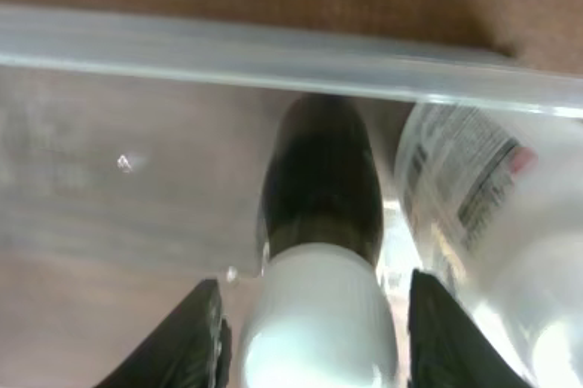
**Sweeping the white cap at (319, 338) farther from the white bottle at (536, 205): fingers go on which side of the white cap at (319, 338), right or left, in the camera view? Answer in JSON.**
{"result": "right"}

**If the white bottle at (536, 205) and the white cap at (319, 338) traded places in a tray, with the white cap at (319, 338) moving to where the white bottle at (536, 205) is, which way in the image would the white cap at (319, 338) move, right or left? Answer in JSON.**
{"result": "right"}

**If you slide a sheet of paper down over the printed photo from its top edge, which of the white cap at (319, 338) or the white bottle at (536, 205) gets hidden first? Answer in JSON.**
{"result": "the white bottle"}

